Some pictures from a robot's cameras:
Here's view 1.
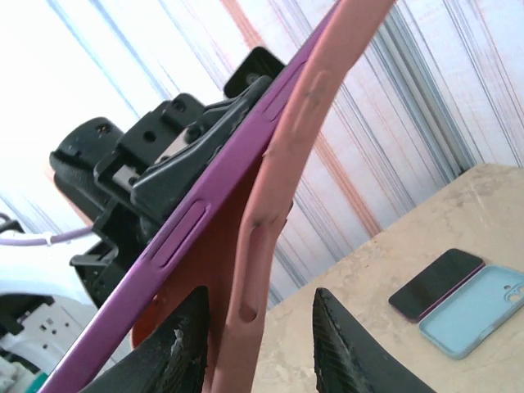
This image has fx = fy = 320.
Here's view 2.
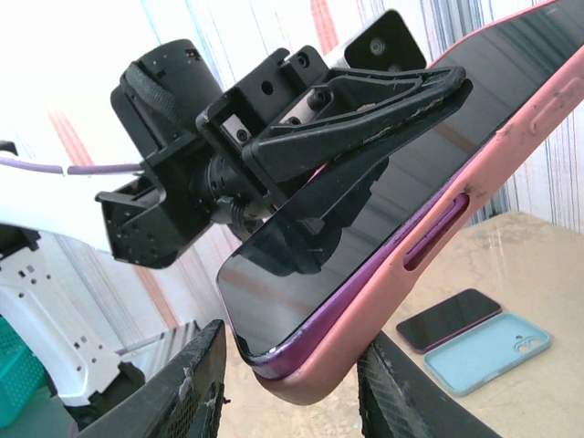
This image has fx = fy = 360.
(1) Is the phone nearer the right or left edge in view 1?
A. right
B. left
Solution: A
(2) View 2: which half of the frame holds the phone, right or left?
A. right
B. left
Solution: A
